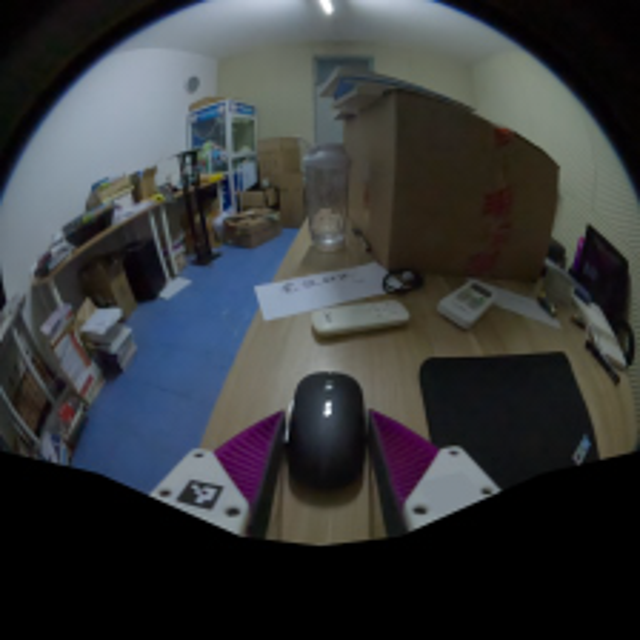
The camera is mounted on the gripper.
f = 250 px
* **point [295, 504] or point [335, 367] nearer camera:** Point [295, 504]
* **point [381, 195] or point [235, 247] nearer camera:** Point [381, 195]
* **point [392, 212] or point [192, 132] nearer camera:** Point [392, 212]
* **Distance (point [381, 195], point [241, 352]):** 13 in
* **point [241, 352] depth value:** 10 in
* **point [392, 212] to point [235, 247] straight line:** 97 in
